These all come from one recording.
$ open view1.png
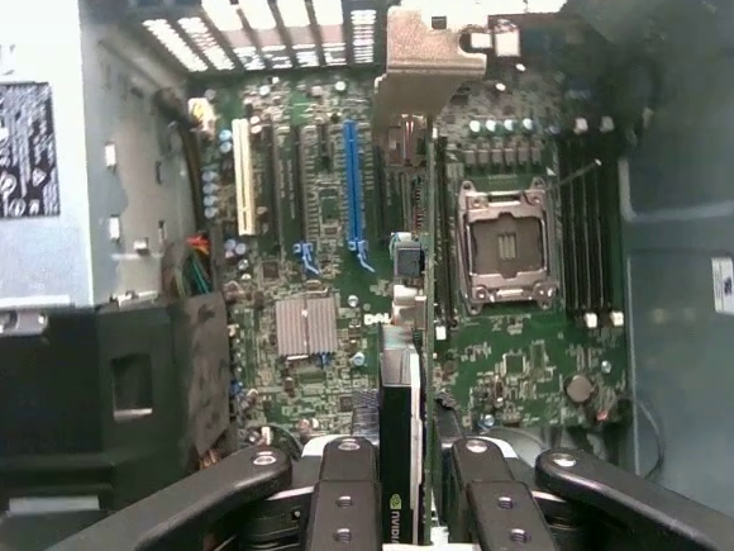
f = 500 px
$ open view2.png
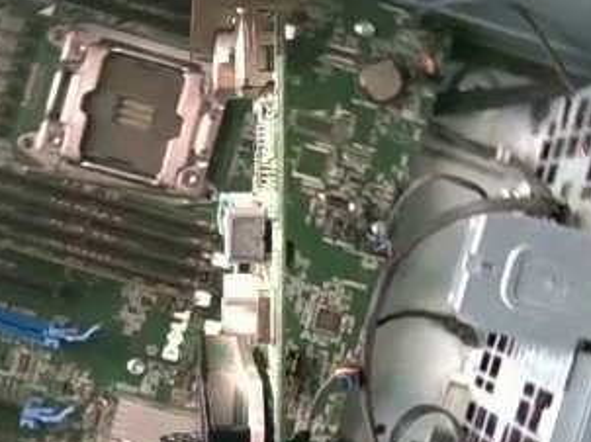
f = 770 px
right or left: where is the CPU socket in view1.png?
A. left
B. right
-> B
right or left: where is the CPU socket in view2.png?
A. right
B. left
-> B
